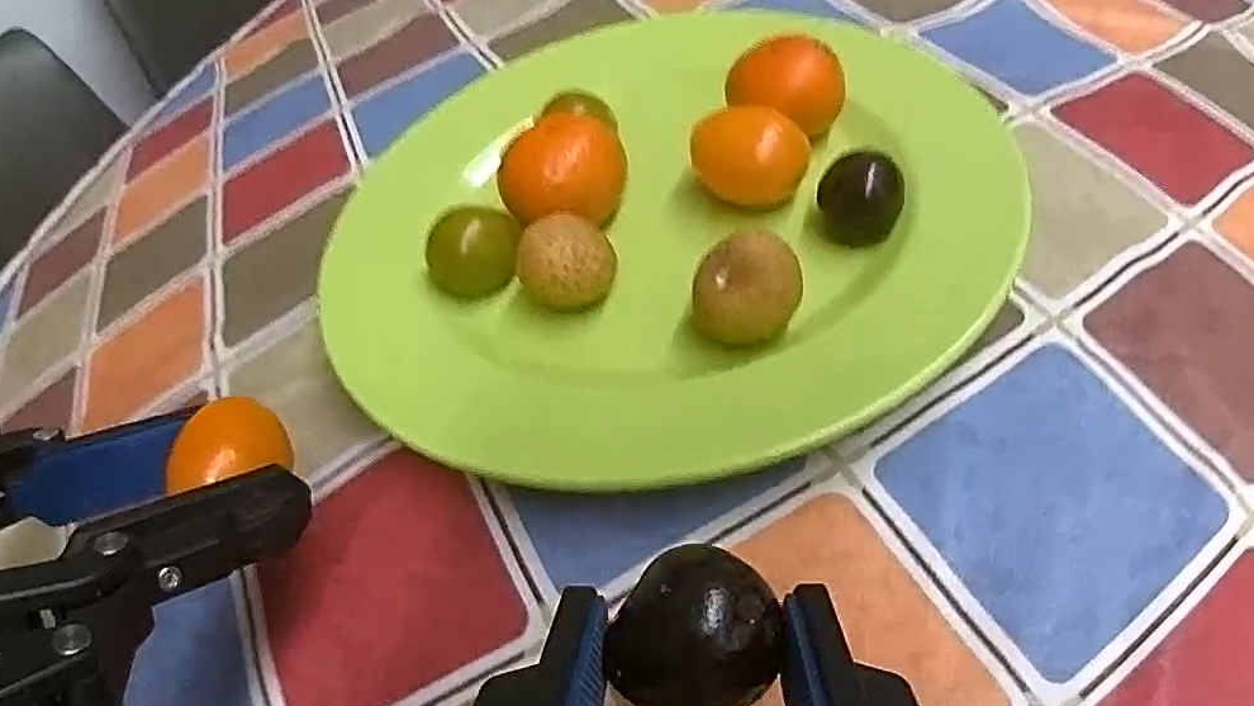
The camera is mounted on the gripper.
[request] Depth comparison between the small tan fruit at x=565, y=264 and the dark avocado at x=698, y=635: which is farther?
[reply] the small tan fruit
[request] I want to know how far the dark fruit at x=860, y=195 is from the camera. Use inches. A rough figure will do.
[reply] 8 inches
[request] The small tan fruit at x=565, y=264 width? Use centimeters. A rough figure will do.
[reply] 3 centimeters
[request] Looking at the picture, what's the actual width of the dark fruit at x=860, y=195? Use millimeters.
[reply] 25 millimeters
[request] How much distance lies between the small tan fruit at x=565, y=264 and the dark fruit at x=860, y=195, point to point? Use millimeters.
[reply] 82 millimeters
